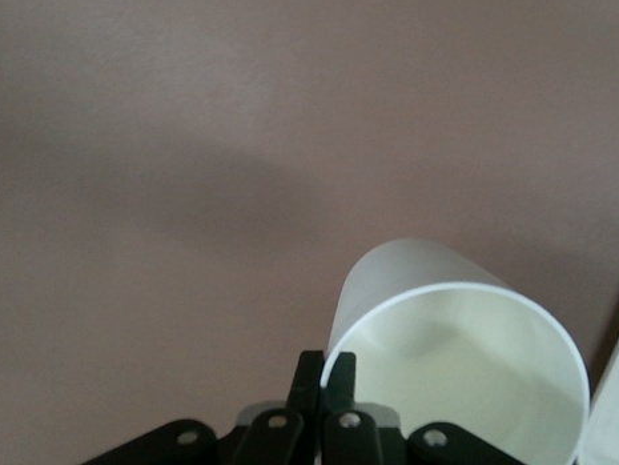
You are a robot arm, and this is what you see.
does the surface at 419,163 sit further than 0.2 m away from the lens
yes
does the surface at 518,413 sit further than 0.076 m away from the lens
yes
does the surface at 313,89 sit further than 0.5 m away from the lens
no
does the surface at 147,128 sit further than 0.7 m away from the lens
no
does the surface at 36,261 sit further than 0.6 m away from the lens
no
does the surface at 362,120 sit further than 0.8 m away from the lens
no
